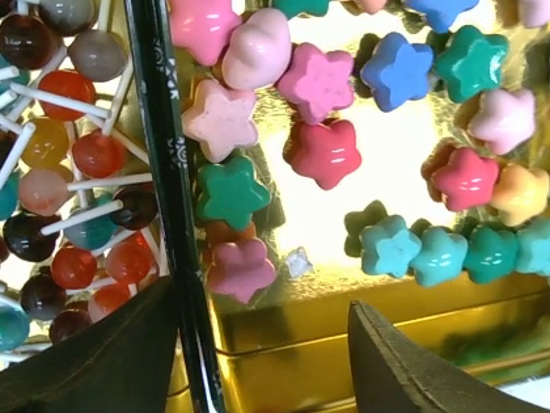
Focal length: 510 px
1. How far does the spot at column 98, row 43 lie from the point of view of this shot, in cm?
14.2
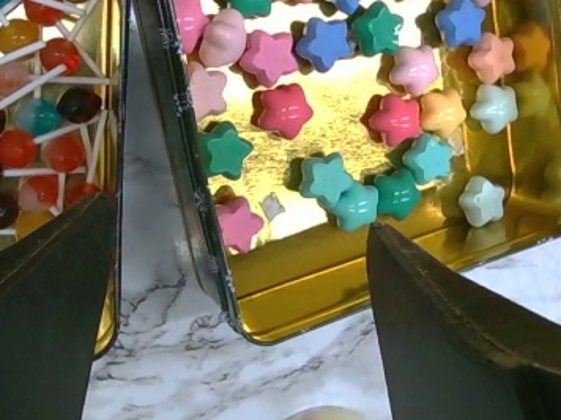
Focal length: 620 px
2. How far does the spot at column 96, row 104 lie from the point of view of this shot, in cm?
22.5
